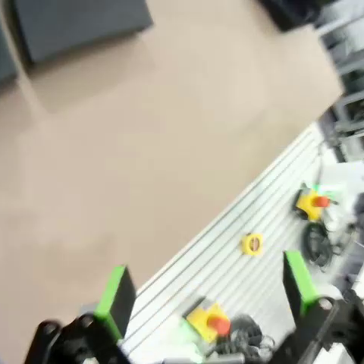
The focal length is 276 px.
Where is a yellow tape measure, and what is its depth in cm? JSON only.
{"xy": [253, 242], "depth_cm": 72.3}
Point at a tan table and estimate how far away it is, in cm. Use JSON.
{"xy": [112, 167], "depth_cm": 41.3}
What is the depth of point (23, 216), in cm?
32.8
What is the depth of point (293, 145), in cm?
88.5
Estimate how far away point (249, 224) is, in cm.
74.6
